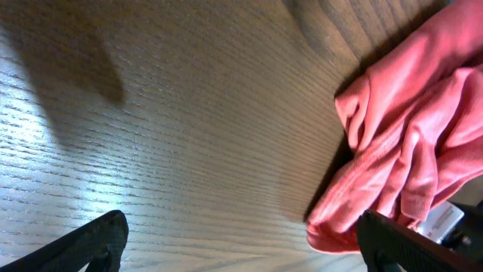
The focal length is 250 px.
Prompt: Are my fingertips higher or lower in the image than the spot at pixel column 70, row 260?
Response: Higher.

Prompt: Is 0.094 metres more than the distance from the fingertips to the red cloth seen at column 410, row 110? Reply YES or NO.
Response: NO.

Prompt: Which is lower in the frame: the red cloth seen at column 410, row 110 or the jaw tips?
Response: The jaw tips.

